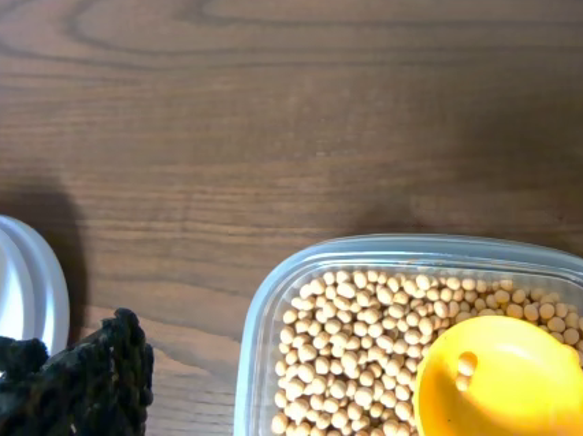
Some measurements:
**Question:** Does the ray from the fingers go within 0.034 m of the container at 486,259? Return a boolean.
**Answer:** False

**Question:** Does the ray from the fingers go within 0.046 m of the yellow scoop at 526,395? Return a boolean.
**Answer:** False

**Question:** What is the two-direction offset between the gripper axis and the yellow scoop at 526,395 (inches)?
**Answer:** 2.6 in to the right, 3.0 in down

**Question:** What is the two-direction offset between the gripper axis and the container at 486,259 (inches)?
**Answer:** 2.0 in to the right, 1.1 in down

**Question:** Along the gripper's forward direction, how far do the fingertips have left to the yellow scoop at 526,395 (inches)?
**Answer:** 2.1 in

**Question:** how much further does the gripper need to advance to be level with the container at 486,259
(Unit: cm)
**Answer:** 7.8 cm

